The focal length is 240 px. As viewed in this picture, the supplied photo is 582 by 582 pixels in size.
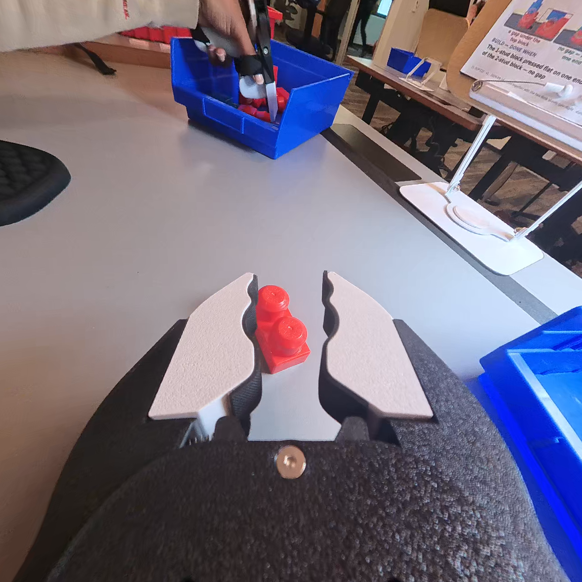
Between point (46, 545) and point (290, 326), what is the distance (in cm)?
14.3

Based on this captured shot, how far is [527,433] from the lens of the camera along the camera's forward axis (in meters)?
0.178

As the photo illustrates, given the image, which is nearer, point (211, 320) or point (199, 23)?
point (211, 320)

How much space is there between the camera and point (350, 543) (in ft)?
0.130

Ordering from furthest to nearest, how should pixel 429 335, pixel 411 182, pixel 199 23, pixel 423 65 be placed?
pixel 423 65 → pixel 411 182 → pixel 199 23 → pixel 429 335

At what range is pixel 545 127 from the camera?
281 millimetres

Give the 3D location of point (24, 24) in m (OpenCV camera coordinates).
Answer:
(-0.283, -0.283, 0.259)

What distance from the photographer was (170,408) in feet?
0.208

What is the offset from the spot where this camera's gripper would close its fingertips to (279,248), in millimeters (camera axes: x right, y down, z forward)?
(-13, -42, 141)

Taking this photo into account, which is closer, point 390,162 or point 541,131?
point 541,131

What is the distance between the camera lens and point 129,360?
0.585ft

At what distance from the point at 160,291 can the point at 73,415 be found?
104 millimetres

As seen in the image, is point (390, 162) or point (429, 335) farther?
point (390, 162)

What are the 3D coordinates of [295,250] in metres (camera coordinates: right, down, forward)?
(0.005, -0.048, 0.289)

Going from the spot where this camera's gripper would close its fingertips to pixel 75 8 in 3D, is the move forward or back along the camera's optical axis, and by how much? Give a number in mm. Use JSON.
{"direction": "forward", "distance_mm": 123}

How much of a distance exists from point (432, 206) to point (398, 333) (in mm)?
430

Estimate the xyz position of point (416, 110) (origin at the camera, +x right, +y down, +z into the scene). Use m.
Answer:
(0.845, -1.212, 1.642)

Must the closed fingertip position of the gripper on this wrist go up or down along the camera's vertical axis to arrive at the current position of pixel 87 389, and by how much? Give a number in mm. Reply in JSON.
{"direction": "down", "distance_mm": 74}

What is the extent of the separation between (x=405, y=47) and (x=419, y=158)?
12.328ft

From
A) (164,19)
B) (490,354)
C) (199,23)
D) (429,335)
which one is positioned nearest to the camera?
(490,354)

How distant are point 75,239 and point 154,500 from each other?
10.82 inches

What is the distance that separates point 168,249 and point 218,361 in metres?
0.211

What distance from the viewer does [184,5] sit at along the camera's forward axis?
1.016ft

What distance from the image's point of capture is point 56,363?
16.8 cm

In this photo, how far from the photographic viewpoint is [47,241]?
0.737 feet

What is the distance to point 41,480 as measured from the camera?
5.22 inches

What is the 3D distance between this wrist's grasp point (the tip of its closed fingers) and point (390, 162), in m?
0.508
